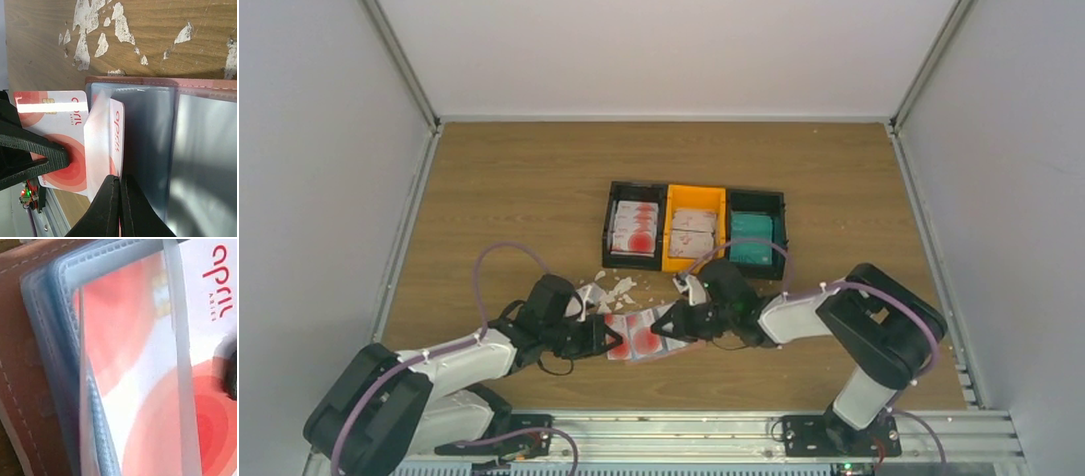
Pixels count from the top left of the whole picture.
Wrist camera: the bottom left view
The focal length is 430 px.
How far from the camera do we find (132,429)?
0.11m

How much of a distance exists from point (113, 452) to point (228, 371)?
0.151 feet

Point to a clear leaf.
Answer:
[178,366]

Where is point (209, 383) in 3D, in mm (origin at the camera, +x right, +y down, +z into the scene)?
(27, 8, 128)

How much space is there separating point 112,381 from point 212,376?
3.8 centimetres

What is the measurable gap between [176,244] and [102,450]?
5.5 centimetres

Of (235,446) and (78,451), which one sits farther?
(235,446)

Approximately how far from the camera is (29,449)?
98 millimetres

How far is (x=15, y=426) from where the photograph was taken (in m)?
0.10

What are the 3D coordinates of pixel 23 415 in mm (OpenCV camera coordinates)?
(-22, 13, 96)

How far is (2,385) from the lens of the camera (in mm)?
92

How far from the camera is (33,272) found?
0.298 ft

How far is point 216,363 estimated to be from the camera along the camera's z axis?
12.8 cm

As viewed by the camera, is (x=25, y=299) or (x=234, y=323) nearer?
(x=25, y=299)

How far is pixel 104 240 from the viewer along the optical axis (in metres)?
0.10

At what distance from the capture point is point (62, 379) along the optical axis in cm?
9.6

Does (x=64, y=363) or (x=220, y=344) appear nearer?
(x=64, y=363)
